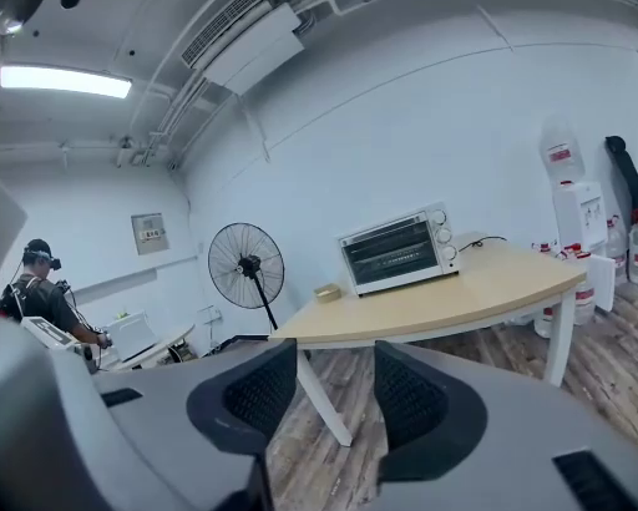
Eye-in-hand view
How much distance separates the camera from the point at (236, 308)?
96.6 inches
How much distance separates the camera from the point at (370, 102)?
50.3 inches
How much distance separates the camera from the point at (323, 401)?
27.9 inches
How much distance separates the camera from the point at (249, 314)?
93.1 inches
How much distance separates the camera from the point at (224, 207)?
87.4 inches
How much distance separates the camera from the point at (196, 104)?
68.2 inches
